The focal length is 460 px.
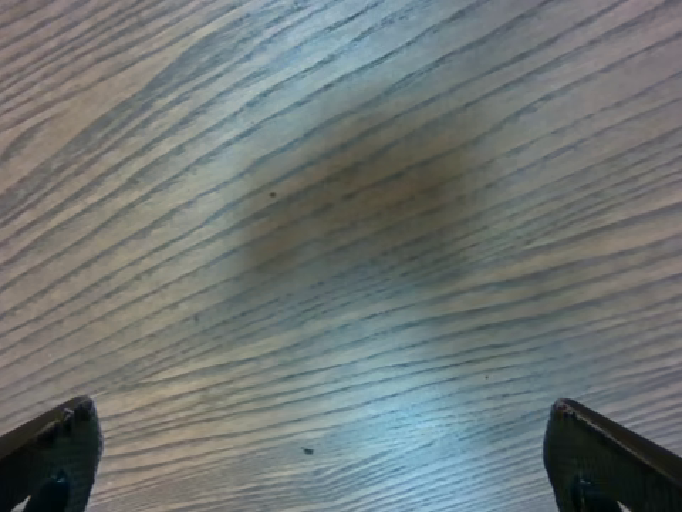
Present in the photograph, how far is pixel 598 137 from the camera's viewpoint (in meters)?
0.167

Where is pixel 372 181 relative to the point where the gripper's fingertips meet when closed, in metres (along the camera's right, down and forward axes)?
(0.017, -0.063, 0.082)

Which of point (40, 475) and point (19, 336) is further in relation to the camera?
point (19, 336)

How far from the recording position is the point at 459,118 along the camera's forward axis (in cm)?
16.8

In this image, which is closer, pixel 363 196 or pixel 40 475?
pixel 40 475

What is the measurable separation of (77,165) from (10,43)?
0.051 meters

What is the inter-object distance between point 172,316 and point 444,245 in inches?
4.72

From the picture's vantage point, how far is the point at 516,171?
6.80 inches

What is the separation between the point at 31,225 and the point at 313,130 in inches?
5.08

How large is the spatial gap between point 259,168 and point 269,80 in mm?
33

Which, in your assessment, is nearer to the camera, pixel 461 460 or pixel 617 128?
pixel 617 128

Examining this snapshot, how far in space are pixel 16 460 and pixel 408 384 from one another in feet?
0.520

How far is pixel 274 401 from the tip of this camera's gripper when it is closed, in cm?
12.2

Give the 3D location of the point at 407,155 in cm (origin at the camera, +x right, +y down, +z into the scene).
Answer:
(2.4, -3.7, 17.3)

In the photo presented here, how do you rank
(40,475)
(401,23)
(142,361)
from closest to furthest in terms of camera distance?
(40,475) < (401,23) < (142,361)

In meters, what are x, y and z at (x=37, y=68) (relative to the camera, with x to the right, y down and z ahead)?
(-0.118, -0.073, 0.172)

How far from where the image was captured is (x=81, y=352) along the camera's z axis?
209 millimetres

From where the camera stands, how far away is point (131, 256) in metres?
0.193

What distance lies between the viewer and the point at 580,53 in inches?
6.28

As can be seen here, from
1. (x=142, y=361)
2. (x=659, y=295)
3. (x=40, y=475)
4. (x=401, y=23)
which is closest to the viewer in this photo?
(x=40, y=475)

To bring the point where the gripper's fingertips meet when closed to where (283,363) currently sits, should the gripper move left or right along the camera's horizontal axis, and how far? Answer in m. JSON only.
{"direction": "left", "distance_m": 0.021}

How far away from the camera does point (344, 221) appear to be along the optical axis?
0.183 metres

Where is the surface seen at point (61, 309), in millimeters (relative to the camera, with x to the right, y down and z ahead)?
(-127, 24, 203)

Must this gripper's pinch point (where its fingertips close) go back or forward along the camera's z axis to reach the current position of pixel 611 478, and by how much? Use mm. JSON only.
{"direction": "back", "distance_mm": 18}

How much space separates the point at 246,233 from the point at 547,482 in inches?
6.93

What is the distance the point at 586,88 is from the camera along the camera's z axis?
16.3 centimetres

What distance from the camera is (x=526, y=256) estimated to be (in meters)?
0.182
